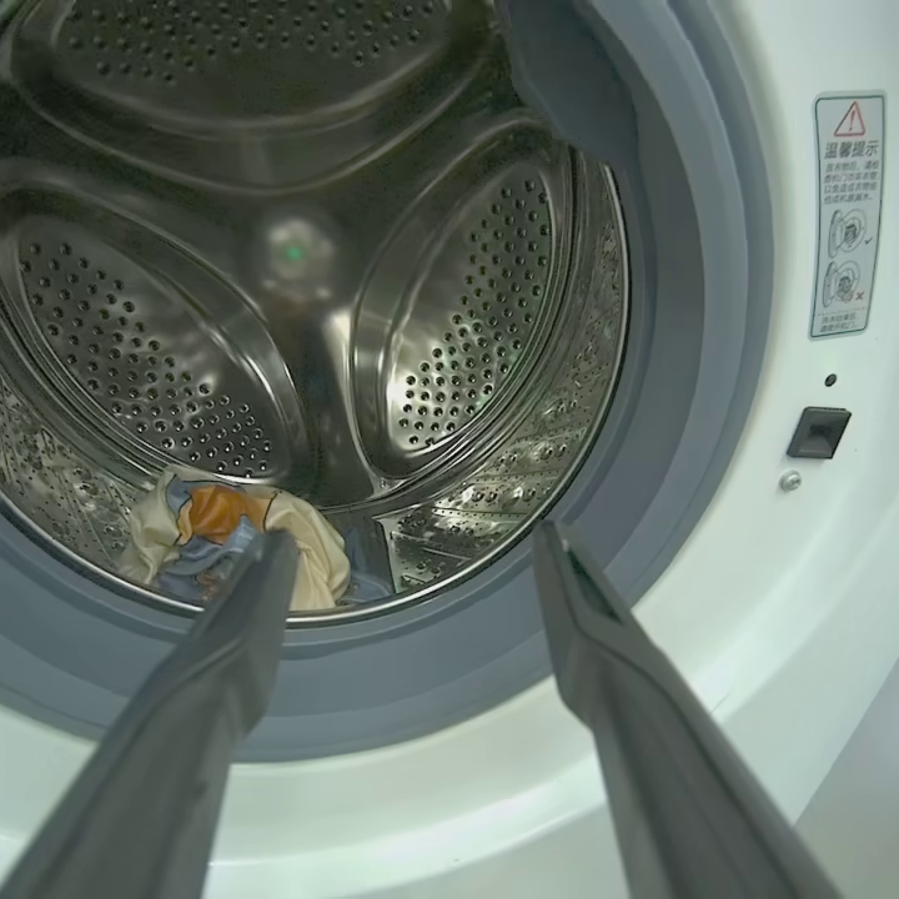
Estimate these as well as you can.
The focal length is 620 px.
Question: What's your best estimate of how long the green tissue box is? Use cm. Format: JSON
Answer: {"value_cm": null}

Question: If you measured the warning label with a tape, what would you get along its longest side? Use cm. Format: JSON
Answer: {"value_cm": 7.4}

